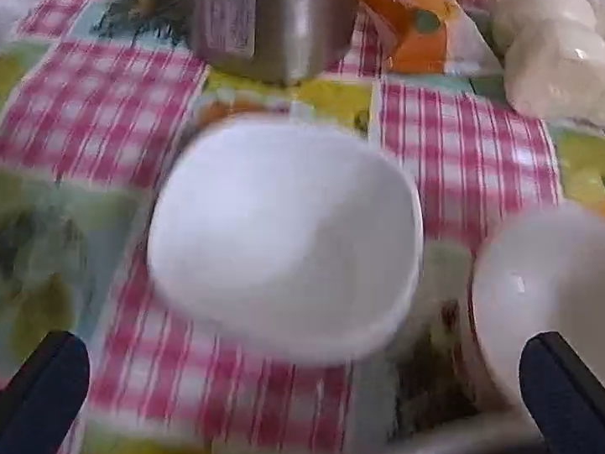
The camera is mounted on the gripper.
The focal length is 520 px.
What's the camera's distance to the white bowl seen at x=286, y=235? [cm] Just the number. 26.8
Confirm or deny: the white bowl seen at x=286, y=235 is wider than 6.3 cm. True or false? True
